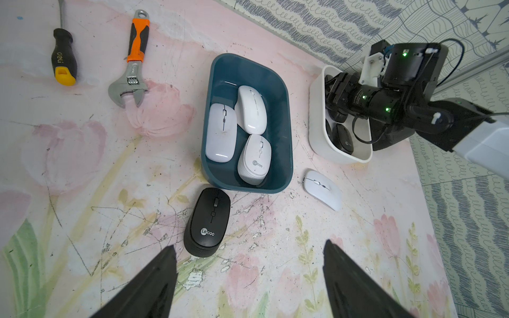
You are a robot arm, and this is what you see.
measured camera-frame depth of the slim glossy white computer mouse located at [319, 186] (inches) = 16
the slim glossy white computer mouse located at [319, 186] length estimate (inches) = 4
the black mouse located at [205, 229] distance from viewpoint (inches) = 10
